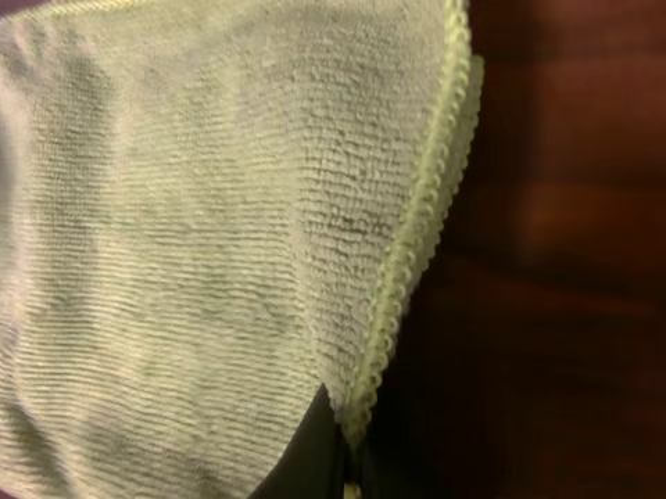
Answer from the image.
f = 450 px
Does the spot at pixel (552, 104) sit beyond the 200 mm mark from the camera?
no

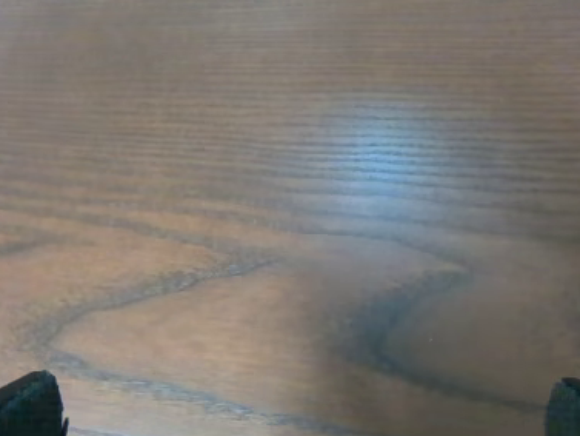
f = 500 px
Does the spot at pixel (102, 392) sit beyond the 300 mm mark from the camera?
no

